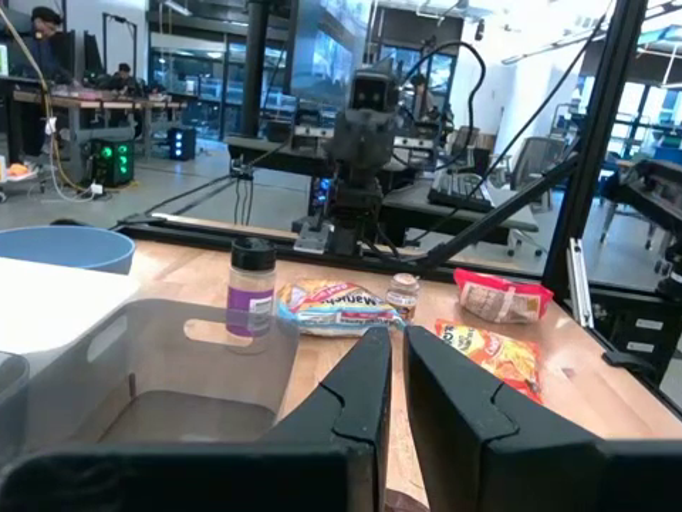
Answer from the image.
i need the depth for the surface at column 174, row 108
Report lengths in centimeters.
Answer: 483.8 cm.
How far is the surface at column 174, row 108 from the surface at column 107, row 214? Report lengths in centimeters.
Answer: 173.6 cm.
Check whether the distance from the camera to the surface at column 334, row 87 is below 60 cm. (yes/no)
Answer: No.
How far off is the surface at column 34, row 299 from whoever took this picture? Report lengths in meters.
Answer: 0.342 m.
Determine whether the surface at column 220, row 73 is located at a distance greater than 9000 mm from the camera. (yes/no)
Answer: No.
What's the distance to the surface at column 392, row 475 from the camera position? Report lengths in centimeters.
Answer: 32.7 cm.
